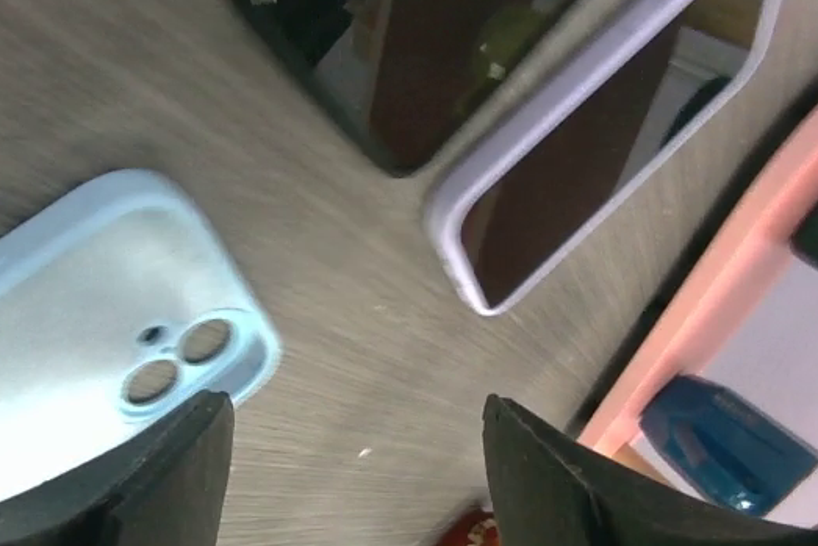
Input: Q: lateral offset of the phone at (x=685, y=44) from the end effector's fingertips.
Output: Right by 4.3 inches.
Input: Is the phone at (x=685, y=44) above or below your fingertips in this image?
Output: Above.
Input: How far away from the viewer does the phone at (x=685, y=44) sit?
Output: 7.9 inches.
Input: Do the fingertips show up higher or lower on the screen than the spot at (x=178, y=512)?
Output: Higher.
